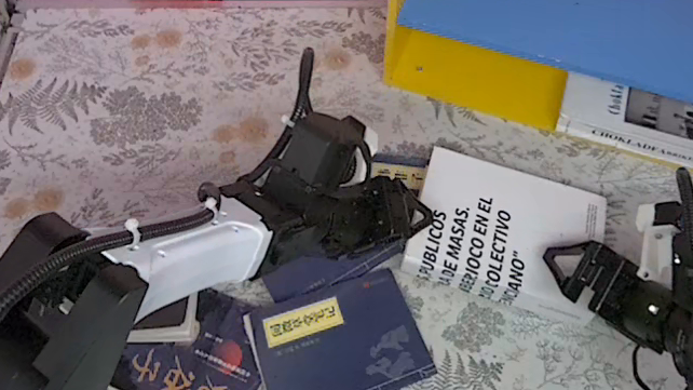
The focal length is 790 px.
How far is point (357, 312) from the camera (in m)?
0.910
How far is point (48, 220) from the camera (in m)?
0.519
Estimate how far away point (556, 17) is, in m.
1.037
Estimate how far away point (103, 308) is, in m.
0.482
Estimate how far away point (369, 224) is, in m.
0.813
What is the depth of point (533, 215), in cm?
94.8
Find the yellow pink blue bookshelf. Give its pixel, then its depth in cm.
(492, 18), 103.8 cm
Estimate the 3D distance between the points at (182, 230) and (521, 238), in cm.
47.5
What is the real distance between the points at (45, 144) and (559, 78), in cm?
71.9
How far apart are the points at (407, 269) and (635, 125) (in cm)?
37.2
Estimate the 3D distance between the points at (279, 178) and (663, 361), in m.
0.500
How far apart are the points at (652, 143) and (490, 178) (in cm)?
23.4
